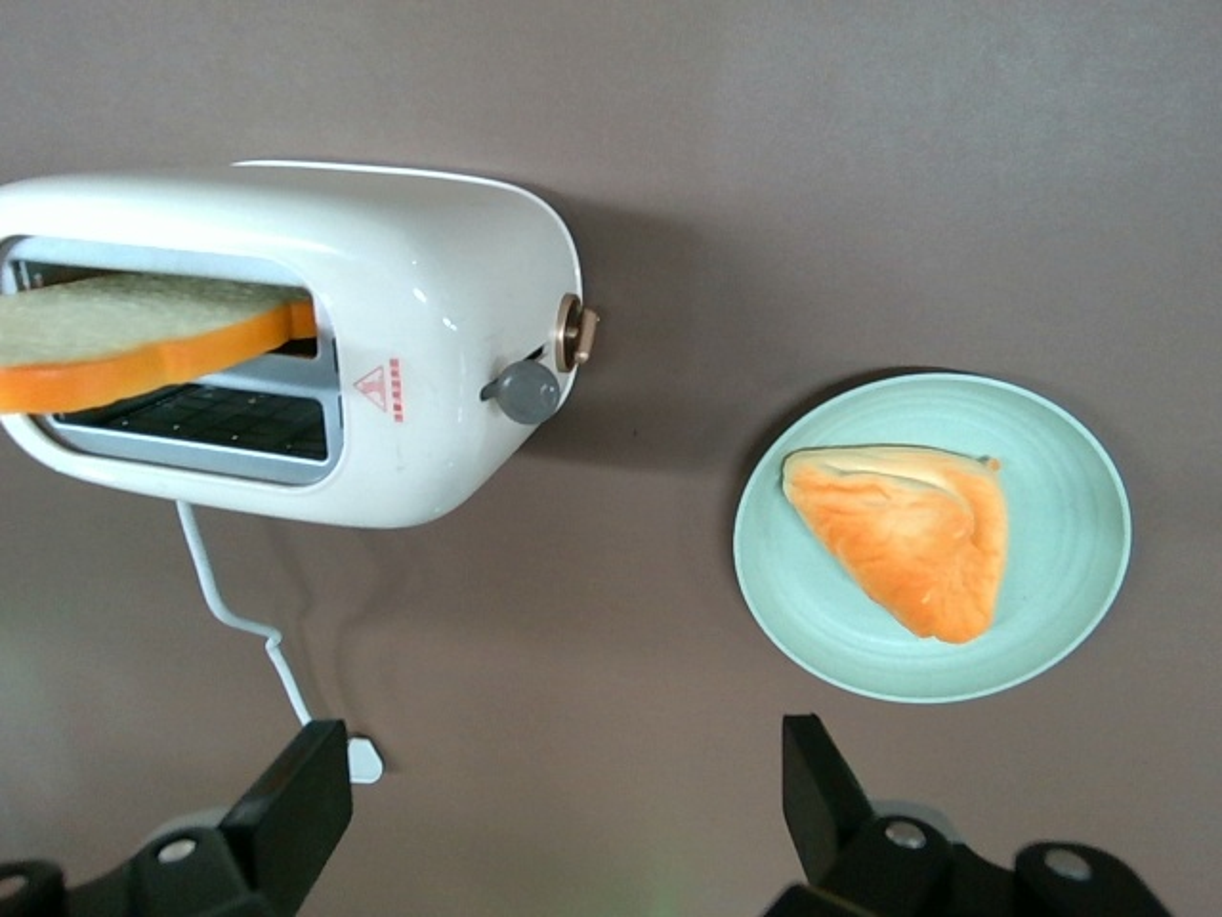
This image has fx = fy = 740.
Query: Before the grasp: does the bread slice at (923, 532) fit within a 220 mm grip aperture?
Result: Yep
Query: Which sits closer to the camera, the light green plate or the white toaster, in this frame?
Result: The white toaster sits closer.
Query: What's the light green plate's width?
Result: About 204 mm across.
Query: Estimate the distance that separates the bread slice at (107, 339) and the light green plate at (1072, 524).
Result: About 438 mm.
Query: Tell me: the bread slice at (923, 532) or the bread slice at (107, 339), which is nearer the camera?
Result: the bread slice at (107, 339)
